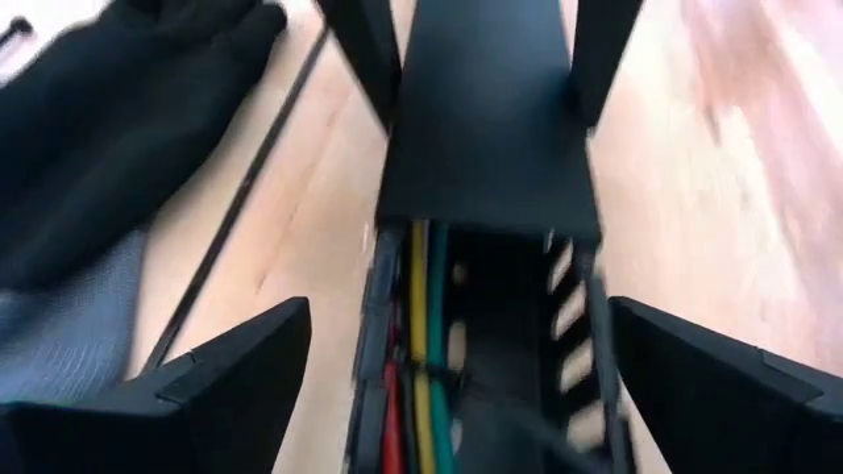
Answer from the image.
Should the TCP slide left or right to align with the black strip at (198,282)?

Left

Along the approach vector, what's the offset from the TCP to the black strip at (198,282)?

1.0in

